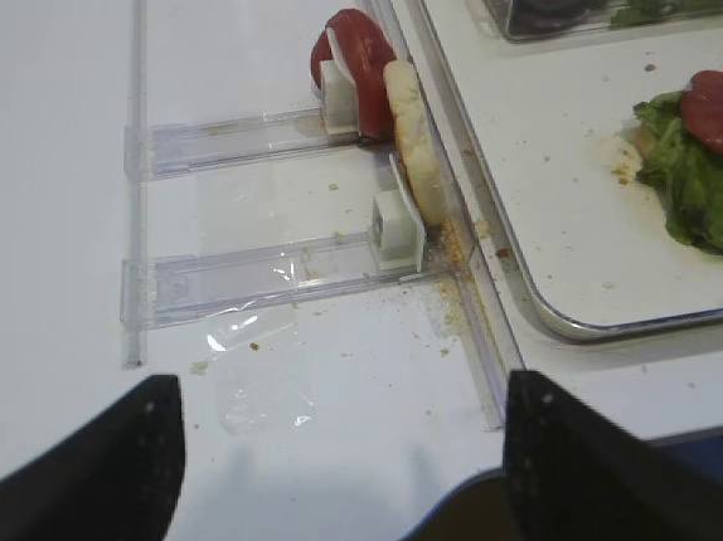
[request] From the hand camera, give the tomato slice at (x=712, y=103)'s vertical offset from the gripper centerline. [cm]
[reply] up: 3.2 cm
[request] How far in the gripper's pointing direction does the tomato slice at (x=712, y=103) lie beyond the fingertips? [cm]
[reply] 24.3 cm
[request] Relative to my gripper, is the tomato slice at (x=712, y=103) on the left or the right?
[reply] right
